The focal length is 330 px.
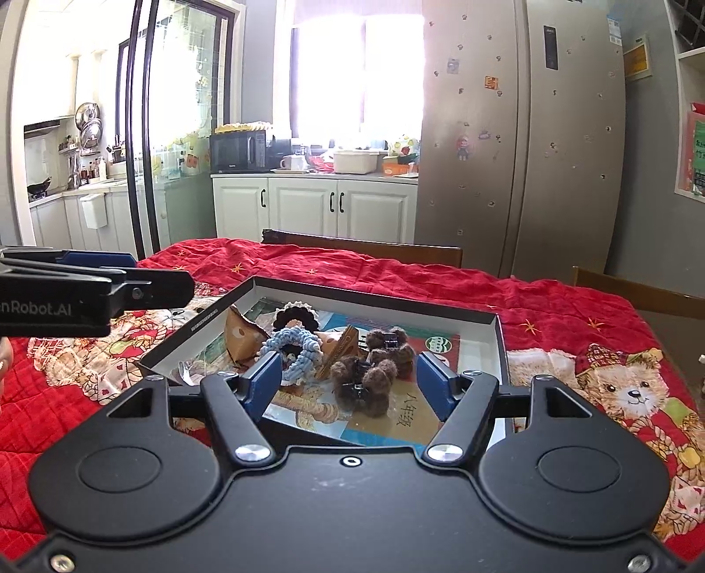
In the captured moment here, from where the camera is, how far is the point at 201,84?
186.0cm

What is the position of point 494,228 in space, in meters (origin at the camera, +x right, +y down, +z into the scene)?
(0.598, -0.202, 1.264)

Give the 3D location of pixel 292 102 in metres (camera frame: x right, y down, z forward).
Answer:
(-0.422, -1.271, 2.114)

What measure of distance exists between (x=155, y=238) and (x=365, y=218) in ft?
4.172

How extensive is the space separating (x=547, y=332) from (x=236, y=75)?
2.534 meters

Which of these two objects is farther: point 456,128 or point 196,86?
point 196,86

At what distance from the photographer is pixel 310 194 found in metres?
1.843

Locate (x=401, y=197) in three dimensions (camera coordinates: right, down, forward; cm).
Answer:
(26.7, -42.3, 169.3)

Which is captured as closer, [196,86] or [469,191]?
[469,191]

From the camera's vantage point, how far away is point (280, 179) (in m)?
1.861

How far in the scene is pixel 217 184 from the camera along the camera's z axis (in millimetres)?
2010

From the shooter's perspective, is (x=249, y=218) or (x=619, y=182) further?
(x=249, y=218)

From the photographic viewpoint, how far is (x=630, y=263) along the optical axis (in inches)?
39.55

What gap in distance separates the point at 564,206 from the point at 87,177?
4.189 m

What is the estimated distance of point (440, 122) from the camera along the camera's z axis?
117.1cm

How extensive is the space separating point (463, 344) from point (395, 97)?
1986mm

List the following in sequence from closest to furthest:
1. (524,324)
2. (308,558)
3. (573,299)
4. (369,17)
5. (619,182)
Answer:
1. (308,558)
2. (524,324)
3. (573,299)
4. (619,182)
5. (369,17)

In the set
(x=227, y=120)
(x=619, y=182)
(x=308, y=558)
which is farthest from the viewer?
(x=227, y=120)

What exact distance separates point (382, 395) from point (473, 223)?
1185mm

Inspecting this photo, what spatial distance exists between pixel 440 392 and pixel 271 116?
7.872 ft

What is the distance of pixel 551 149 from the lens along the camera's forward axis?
1065 millimetres

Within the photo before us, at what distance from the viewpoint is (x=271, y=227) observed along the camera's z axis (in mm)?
2000

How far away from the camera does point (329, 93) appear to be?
6.642ft
